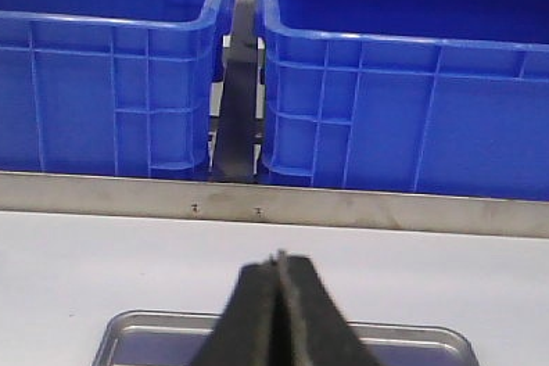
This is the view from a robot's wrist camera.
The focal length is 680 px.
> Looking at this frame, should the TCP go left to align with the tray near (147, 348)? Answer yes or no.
Yes
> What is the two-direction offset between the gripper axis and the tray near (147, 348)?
Left 77 millimeters; down 210 millimeters
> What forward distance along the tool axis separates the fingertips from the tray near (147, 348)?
254 millimeters
